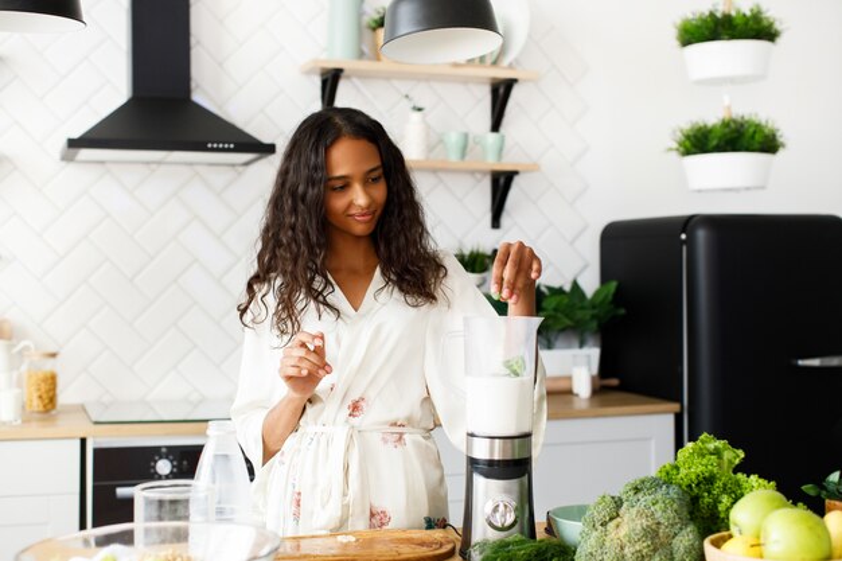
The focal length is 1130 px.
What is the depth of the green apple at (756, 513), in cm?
151.5
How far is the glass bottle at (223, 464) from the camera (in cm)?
188.4
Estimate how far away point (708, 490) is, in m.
1.682
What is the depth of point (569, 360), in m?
4.012
